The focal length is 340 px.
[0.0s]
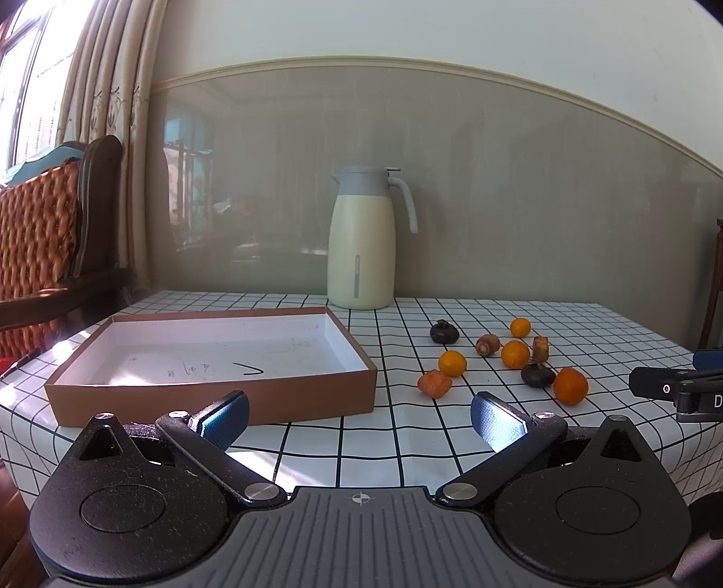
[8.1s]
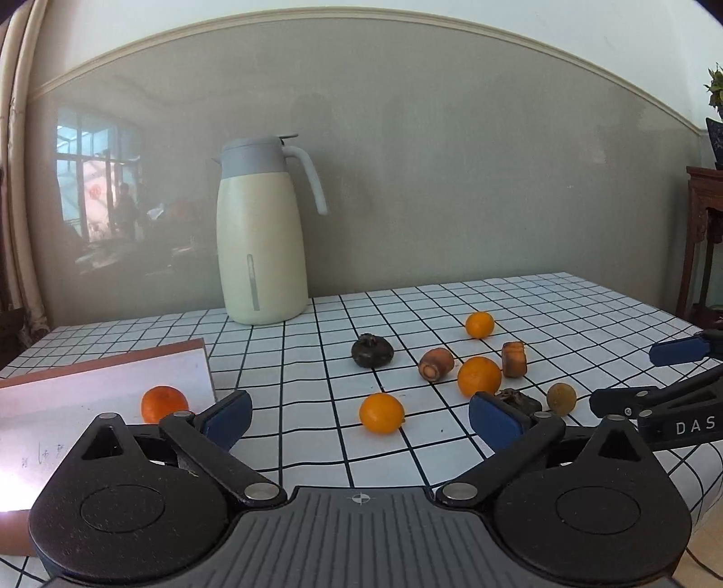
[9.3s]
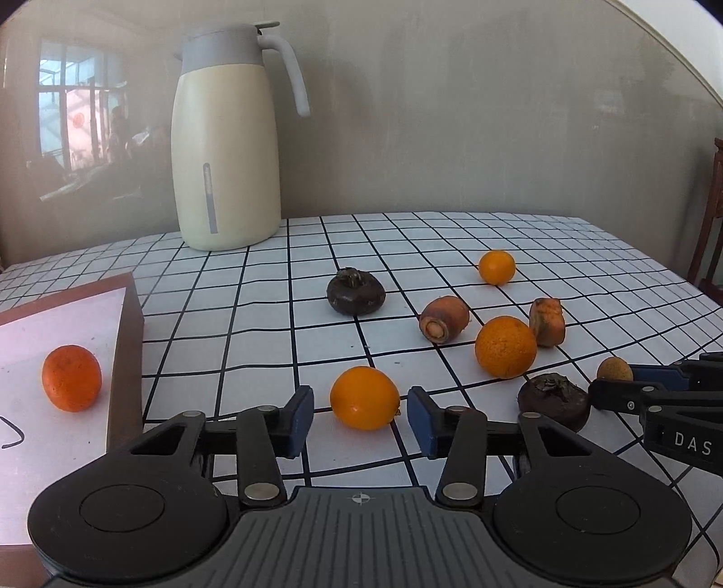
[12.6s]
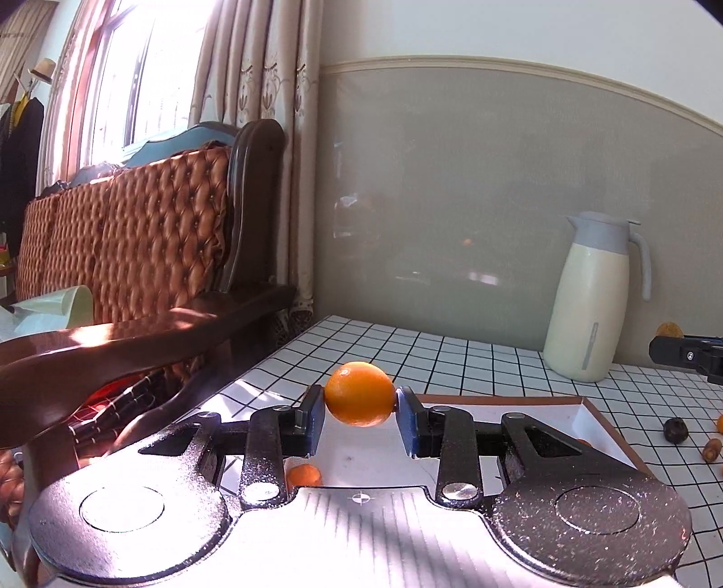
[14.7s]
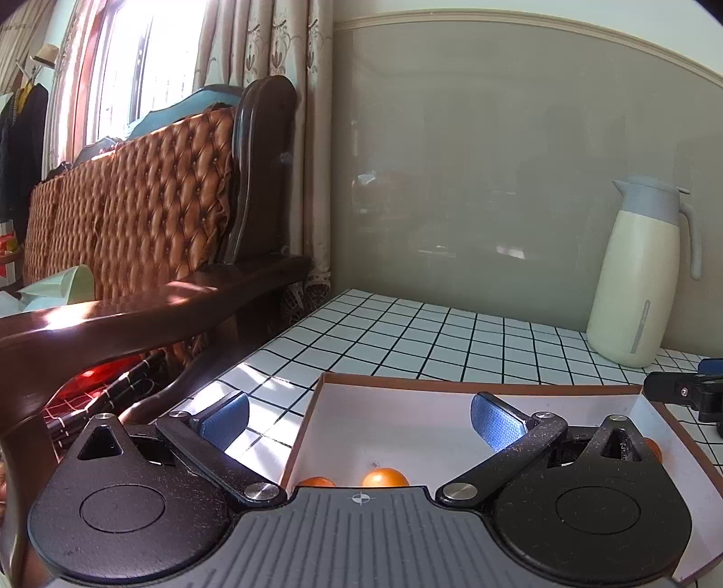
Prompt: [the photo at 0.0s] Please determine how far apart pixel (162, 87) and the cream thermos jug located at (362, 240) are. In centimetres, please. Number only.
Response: 69.1

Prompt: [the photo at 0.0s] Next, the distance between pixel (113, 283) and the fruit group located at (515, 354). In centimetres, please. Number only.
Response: 79.0

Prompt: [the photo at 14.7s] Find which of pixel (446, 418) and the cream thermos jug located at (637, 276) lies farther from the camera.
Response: cream thermos jug located at (637, 276)

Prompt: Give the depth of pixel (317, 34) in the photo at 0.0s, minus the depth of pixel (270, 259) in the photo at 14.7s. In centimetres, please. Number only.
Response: 8.3

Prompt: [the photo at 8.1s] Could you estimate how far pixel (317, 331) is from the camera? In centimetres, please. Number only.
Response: 44.6

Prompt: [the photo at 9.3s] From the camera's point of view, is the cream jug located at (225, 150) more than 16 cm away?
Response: yes

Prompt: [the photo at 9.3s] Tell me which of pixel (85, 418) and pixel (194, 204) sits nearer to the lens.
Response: pixel (85, 418)

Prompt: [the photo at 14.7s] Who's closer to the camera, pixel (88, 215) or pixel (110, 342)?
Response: pixel (110, 342)

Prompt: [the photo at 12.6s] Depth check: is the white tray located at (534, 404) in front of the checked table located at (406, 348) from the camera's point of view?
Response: yes

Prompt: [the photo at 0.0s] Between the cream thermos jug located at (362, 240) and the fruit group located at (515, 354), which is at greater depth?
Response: cream thermos jug

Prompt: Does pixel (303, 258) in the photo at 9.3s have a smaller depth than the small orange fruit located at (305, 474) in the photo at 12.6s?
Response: no

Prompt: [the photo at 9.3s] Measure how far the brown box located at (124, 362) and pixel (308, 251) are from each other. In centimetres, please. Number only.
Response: 23.9

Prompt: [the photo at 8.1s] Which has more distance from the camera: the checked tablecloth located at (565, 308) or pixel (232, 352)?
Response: checked tablecloth located at (565, 308)

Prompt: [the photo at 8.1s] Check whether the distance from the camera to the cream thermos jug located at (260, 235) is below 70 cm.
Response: yes

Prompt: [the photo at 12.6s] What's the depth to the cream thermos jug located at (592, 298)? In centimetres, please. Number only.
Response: 43.0

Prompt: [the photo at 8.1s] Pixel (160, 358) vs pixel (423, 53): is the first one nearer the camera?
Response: yes

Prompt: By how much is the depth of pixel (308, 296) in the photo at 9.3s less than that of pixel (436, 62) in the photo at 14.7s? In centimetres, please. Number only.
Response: 18.9

